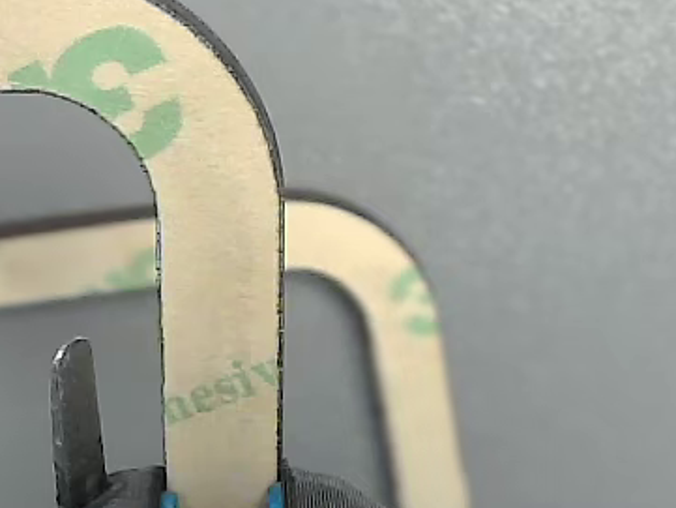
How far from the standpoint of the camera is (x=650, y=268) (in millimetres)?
218

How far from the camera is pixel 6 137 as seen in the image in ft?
0.690

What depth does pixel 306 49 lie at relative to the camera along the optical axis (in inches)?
8.10

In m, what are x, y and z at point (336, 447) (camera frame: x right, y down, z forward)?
(0.000, 0.034, 0.229)

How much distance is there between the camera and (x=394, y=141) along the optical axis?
211 millimetres

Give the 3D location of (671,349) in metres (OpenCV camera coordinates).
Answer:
(0.059, 0.017, 0.223)

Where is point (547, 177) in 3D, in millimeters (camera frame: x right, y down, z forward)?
(35, -13, 213)

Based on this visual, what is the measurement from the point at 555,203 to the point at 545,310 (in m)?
0.019

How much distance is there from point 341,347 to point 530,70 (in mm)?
57

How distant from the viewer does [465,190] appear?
214 millimetres

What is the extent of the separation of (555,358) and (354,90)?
5.9 cm

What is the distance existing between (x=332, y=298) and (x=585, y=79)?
0.056 metres

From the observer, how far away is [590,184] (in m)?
0.213

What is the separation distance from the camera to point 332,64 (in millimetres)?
207

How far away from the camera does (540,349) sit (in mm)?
223

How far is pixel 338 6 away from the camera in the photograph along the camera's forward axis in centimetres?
20.4

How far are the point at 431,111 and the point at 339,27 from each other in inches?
0.80
